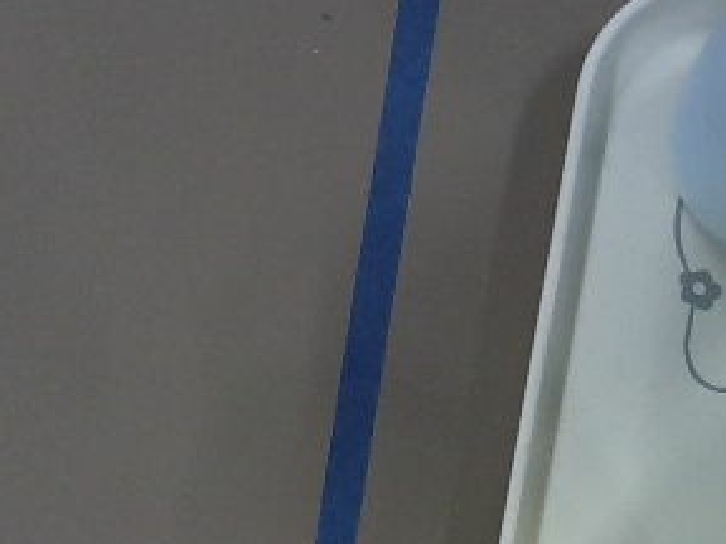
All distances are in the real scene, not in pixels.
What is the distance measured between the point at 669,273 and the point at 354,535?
10.1 centimetres

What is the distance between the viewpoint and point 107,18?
0.955 feet

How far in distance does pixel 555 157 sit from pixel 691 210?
0.116 ft

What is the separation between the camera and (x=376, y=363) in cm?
28.5

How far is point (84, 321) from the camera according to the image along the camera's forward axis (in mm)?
284

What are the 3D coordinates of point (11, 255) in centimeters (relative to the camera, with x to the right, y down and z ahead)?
(-8.5, -0.4, 28.5)

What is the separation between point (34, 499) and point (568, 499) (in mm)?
129

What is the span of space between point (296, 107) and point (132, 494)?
0.336 feet

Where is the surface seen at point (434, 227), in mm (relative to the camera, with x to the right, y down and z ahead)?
(18, -11, 289)

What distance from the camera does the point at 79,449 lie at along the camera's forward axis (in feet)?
0.921

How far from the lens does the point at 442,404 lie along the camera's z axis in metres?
0.285

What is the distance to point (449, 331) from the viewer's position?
0.287 meters

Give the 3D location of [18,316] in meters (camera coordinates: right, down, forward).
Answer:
(-0.083, 0.011, 0.283)

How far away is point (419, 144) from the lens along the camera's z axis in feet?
0.955

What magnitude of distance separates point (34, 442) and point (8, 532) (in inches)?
0.88

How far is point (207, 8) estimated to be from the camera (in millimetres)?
292

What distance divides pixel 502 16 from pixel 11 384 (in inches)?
5.90

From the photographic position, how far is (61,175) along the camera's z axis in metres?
0.287
